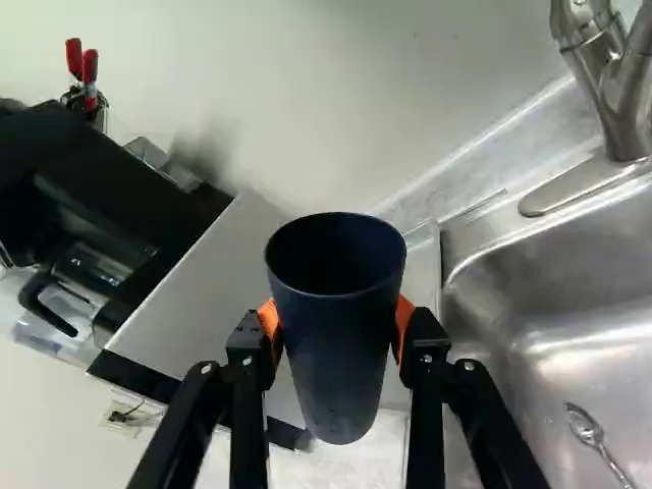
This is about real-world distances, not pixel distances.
distance the point at [183, 365] to the point at [68, 452] - 79 cm.
camera depth of the point at [183, 365] - 31 cm.
the point at [68, 452] camera range - 66 cm.
